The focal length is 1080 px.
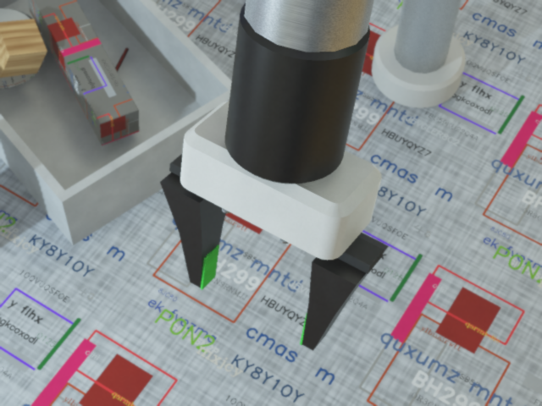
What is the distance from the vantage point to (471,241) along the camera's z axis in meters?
1.016

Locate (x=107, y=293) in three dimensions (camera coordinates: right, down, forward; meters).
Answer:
(-0.149, 0.082, 0.977)

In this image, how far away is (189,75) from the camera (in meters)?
1.072

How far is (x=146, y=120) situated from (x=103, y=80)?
6.4 cm

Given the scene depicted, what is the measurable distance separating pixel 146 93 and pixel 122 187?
146mm

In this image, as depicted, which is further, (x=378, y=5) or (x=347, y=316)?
(x=378, y=5)

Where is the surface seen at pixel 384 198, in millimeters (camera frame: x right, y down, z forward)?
(109, -4, 1040)

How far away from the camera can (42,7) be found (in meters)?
1.081

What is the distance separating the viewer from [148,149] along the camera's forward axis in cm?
97.3

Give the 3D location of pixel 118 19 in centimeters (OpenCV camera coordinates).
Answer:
(-16.3, -19.6, 114.8)

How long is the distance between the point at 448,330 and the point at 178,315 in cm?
24.3

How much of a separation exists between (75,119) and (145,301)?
21.8 centimetres

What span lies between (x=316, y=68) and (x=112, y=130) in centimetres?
61.0

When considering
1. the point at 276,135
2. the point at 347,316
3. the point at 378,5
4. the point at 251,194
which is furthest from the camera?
the point at 378,5

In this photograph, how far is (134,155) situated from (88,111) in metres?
0.102

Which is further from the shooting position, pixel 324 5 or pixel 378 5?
pixel 378 5

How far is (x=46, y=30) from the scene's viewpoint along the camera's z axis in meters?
1.084

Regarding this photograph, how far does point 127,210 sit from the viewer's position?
1.024 meters

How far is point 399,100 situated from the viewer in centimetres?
109.4

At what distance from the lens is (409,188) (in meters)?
1.047

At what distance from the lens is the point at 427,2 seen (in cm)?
99.7

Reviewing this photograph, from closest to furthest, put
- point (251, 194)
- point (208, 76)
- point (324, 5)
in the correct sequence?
1. point (324, 5)
2. point (251, 194)
3. point (208, 76)
